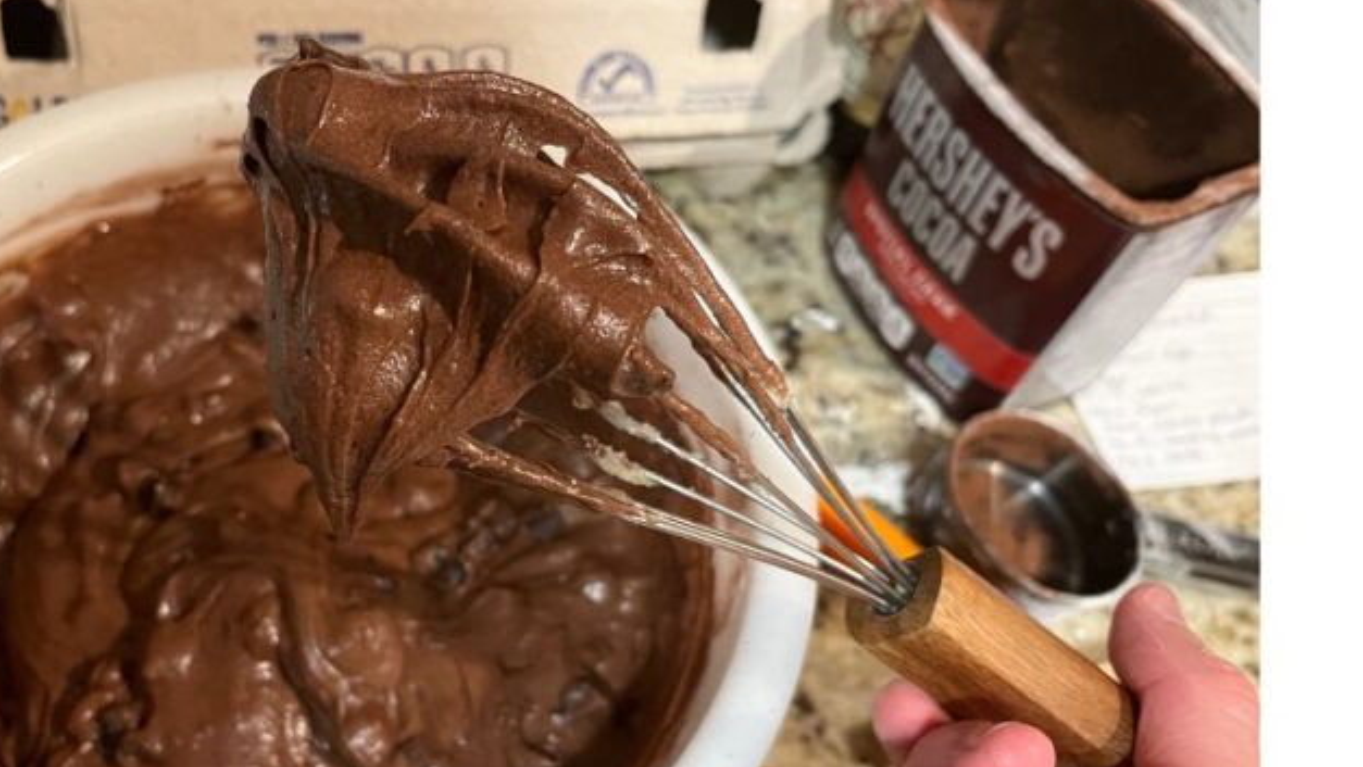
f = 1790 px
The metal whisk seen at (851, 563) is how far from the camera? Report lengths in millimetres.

353 mm

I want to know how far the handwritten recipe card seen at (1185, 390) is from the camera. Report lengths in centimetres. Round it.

53 cm

